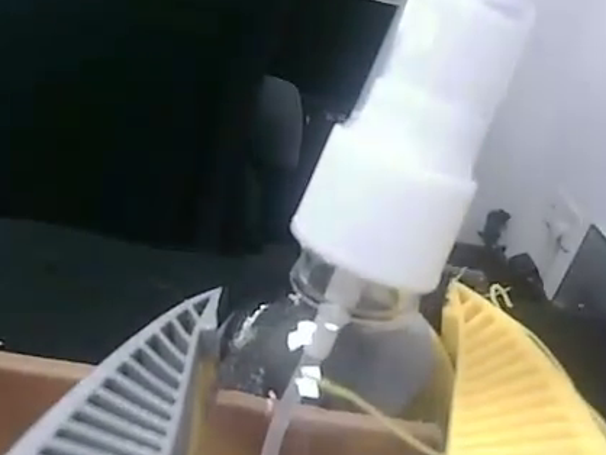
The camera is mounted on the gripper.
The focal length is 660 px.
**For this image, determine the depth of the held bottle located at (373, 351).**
approx. 10.2 cm

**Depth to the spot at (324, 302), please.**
approx. 10.3 cm

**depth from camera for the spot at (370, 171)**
approx. 9.6 cm

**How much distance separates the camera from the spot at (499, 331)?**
approx. 10.5 cm

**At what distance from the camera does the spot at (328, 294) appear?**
approx. 10.2 cm

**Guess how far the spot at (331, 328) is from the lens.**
approx. 10.2 cm

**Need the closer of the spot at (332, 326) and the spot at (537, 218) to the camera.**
the spot at (332, 326)

